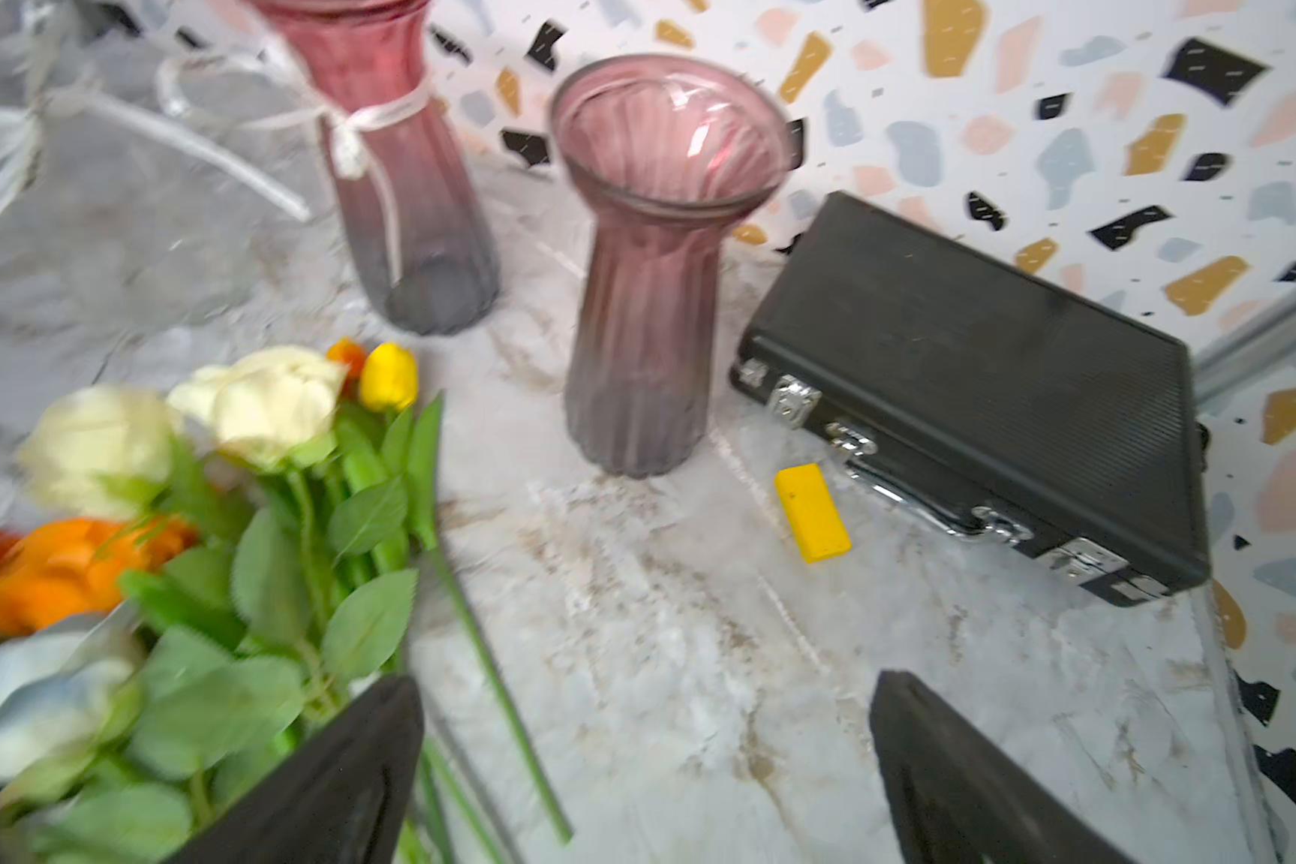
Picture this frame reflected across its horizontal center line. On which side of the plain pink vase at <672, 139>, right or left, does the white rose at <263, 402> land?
left
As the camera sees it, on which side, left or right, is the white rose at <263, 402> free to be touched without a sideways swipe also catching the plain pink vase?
left
